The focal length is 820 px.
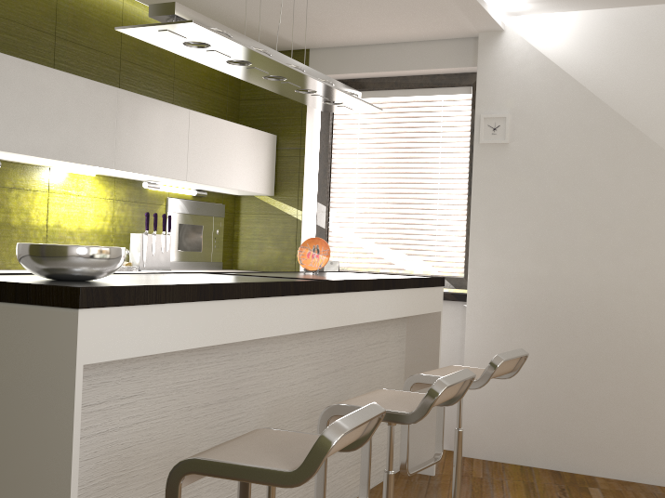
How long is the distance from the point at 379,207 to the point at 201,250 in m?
1.26

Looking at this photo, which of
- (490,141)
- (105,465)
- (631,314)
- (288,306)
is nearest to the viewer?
(105,465)

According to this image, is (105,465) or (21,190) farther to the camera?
(21,190)

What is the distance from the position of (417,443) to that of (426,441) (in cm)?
6

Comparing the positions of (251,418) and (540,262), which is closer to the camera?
(251,418)

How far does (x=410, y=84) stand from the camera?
222 inches

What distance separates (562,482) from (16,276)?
3324 mm

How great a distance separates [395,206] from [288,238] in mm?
790

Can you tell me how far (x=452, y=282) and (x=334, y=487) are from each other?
6.43 ft

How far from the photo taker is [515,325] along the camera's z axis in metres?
5.04

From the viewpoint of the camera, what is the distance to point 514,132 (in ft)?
16.6

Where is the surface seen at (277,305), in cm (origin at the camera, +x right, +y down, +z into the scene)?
(-20, 20, 296)

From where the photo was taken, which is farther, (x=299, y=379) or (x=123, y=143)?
(x=123, y=143)

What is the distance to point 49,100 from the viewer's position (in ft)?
12.9

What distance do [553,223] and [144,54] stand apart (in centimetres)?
269

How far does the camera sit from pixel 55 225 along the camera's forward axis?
444 centimetres

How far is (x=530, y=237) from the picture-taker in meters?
5.01

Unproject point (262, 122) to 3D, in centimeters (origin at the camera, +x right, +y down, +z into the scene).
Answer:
(-50, -92, 596)

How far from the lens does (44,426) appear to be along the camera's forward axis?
2087mm

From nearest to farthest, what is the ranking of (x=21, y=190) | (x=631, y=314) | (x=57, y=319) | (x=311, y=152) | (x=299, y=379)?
(x=57, y=319) → (x=299, y=379) → (x=21, y=190) → (x=631, y=314) → (x=311, y=152)

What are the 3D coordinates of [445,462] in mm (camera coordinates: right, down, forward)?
(684, 1298, 5000)

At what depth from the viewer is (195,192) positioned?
5533 millimetres

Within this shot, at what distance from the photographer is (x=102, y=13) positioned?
15.5 ft
